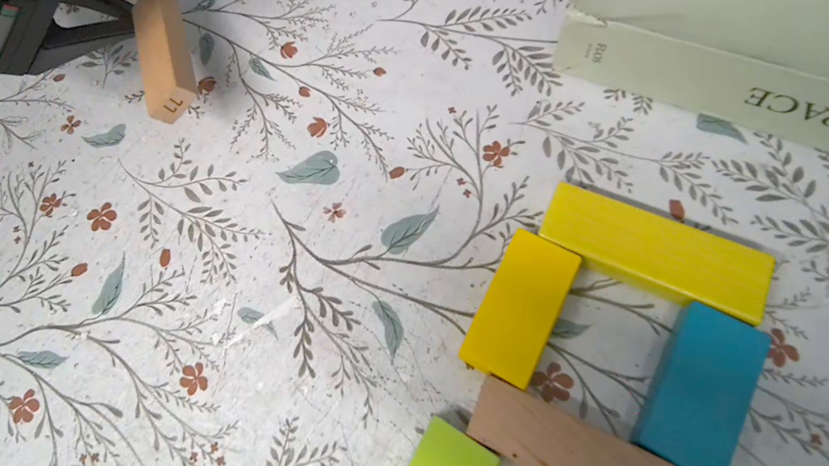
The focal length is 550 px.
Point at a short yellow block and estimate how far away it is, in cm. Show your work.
Position in the image: (515, 318)
Endpoints: (490, 373), (549, 243)
Apparent span = sqrt((549 - 490)^2 + (373 - 243)^2) = 143 px
True span ≈ 6.0 cm
Depth = focal length * true span / apparent span = 550 * 6.0 / 143 = 23.1 cm
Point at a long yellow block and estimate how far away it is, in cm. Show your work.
Position in the image: (684, 263)
Endpoints: (646, 288), (670, 220)
Apparent span = sqrt((670 - 646)^2 + (288 - 220)^2) = 72 px
True span ≈ 3.1 cm
Depth = focal length * true span / apparent span = 550 * 3.1 / 72 = 23.7 cm
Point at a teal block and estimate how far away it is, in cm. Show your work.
Position in the image: (712, 363)
Endpoints: (674, 464), (732, 317)
Apparent span = sqrt((732 - 674)^2 + (464 - 317)^2) = 158 px
True span ≈ 5.9 cm
Depth = focal length * true span / apparent span = 550 * 5.9 / 158 = 20.5 cm
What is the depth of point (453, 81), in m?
0.31
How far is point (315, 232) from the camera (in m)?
0.28
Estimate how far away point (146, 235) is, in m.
0.30
